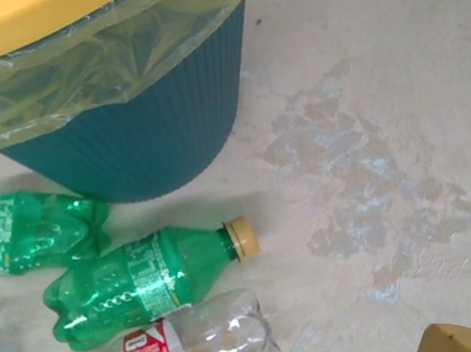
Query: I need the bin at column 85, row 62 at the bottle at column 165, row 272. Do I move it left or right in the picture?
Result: right
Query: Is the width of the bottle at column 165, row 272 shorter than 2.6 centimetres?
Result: no
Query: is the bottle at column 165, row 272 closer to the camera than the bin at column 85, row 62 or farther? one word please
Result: farther
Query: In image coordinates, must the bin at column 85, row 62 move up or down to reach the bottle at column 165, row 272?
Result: down
